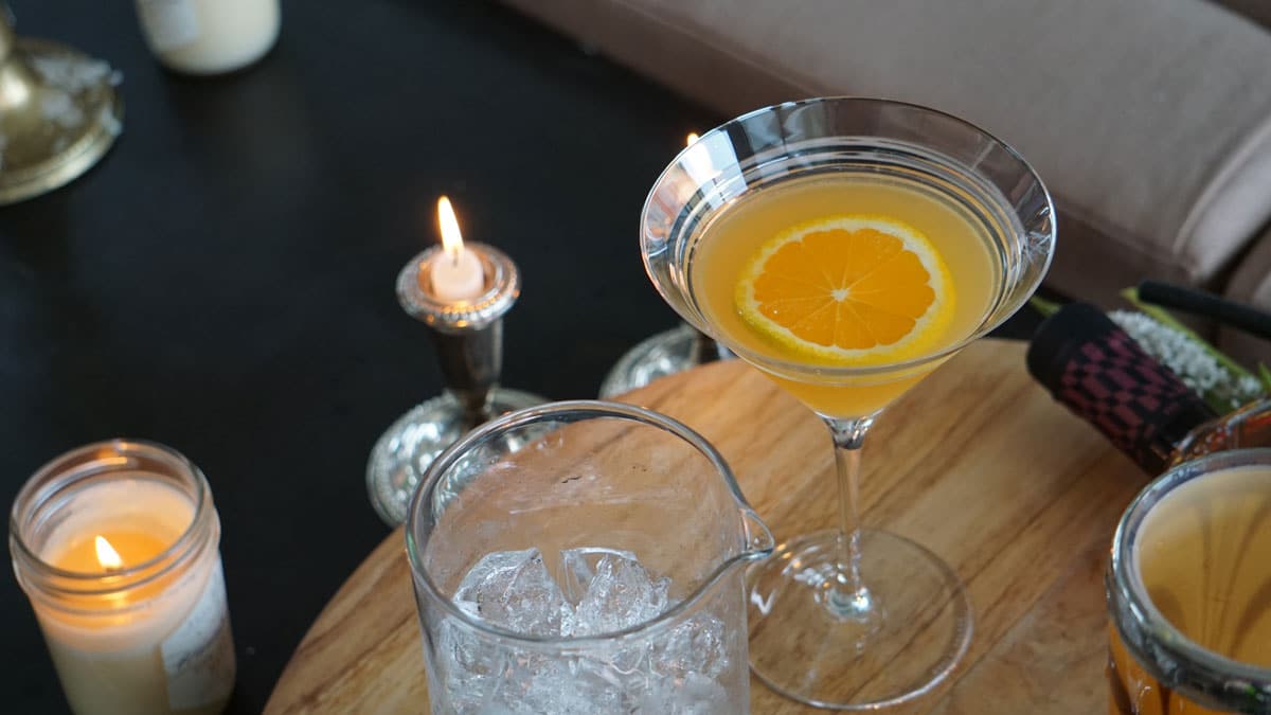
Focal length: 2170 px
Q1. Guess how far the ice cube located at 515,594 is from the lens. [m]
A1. 0.583

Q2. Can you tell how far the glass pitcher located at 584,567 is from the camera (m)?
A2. 0.602

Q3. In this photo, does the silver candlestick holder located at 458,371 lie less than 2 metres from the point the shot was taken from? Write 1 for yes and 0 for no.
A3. 1

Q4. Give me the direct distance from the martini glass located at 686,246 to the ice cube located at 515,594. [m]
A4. 0.120

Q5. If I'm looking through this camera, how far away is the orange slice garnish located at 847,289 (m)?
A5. 0.624

